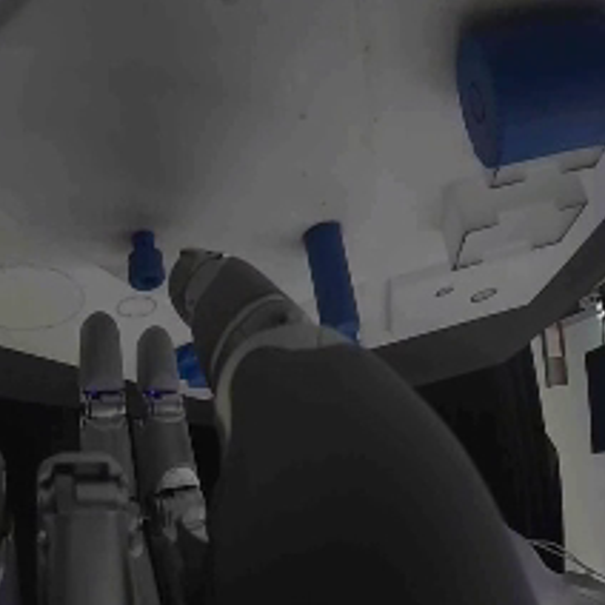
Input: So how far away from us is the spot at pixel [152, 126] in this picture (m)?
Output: 0.096 meters.
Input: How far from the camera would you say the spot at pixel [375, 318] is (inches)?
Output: 12.0 inches.
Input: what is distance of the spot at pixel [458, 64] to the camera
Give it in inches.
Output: 4.5 inches.
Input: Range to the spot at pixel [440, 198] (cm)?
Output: 18.3 centimeters.
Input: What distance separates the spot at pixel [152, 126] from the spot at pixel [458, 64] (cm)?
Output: 9.2 centimeters.
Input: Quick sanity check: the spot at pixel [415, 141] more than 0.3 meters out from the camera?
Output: No.
